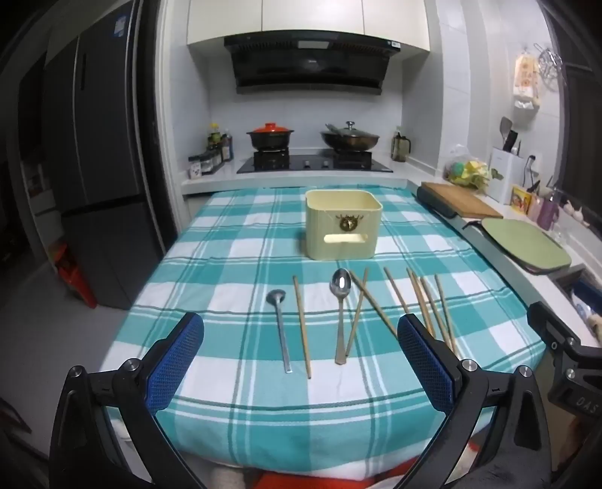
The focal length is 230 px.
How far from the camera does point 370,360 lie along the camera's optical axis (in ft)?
0.970

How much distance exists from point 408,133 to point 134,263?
1.807 meters

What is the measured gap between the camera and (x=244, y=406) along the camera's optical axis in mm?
238

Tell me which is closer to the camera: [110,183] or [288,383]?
[288,383]

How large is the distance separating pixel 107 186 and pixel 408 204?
4.452 ft

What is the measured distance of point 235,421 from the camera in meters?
0.217

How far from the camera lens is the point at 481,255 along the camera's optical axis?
50.6cm

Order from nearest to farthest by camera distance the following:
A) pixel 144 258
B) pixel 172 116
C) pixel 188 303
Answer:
pixel 188 303, pixel 172 116, pixel 144 258

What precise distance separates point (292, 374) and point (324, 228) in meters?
0.289

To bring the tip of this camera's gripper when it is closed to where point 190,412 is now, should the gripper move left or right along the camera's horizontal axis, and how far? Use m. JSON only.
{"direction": "left", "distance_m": 0.139}

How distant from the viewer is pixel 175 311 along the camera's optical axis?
0.377 meters

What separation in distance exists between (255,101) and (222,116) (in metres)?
0.229

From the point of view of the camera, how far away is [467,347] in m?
0.286

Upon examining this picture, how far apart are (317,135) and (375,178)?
628 millimetres

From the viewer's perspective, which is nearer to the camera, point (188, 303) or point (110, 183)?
point (188, 303)

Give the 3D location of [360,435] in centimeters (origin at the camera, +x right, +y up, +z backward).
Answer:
(7.3, -22.0, -20.1)

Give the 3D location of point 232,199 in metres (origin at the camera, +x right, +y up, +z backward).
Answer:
(-0.257, 0.193, -0.857)

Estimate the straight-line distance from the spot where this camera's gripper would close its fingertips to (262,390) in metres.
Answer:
0.203

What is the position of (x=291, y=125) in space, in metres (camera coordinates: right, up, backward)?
(-0.045, 0.778, -1.316)

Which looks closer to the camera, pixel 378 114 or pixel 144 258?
pixel 144 258

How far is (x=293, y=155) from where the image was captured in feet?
4.355

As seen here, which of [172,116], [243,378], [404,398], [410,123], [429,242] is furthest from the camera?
[410,123]

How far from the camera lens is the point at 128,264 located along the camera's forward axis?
1051mm

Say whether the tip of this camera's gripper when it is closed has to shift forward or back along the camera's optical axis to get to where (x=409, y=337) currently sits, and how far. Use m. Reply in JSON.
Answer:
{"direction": "back", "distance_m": 0.035}

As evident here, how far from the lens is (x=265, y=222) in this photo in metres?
0.676

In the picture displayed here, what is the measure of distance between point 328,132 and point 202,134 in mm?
696

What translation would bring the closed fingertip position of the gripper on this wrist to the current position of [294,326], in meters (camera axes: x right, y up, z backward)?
(-0.007, -0.089, -0.228)
